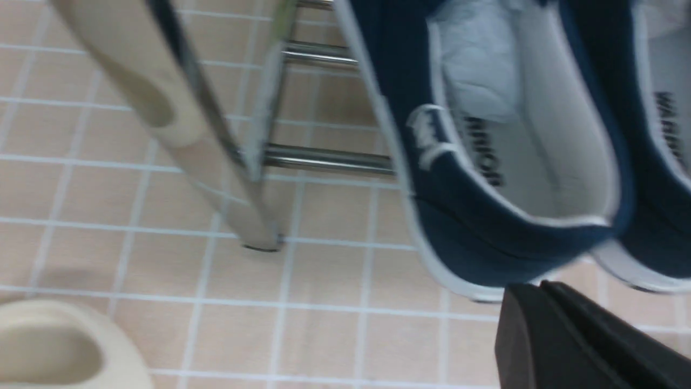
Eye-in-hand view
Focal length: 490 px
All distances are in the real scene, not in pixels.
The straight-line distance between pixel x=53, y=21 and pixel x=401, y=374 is 32.8 cm.
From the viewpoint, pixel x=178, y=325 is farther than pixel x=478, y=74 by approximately 7.9 cm.
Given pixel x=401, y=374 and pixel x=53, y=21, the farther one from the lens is pixel x=53, y=21.
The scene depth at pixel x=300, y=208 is 30.3 cm.
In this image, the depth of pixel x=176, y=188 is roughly 30.3 cm.
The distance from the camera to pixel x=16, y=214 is 29.3 cm.
